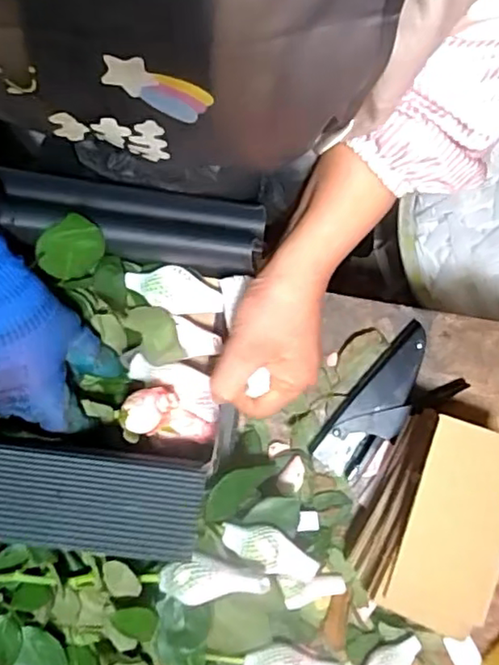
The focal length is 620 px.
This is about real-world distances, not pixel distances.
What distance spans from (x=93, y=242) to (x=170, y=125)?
0.166 meters

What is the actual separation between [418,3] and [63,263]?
29.4 centimetres

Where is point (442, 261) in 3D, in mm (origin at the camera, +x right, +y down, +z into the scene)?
(333, -126, 1034)

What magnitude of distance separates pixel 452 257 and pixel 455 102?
2.308 ft

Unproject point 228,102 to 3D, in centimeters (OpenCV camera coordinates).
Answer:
(-0.9, -10.6, 27.6)

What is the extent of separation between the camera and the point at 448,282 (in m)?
1.025

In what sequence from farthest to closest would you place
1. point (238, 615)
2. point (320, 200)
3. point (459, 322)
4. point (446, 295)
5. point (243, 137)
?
point (446, 295) > point (459, 322) > point (238, 615) > point (320, 200) > point (243, 137)

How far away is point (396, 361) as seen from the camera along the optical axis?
1.845ft

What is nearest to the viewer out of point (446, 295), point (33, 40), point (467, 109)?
point (33, 40)

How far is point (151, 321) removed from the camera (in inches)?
18.38

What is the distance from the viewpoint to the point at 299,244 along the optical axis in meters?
0.412

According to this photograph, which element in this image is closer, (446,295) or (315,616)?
(315,616)

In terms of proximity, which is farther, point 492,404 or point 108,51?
point 492,404

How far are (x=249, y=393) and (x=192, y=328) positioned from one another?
0.071m

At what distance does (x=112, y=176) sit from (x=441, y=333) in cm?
33.4

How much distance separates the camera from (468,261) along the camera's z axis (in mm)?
1029

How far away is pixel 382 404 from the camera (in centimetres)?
55.5

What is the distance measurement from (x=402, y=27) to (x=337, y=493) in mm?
415

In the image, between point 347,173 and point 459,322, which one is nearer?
point 347,173

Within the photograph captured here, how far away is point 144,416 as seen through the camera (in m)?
0.441

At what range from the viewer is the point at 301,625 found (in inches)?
22.13

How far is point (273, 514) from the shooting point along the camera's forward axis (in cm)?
51.8

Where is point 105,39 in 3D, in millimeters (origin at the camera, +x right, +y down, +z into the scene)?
(-59, -122, 249)
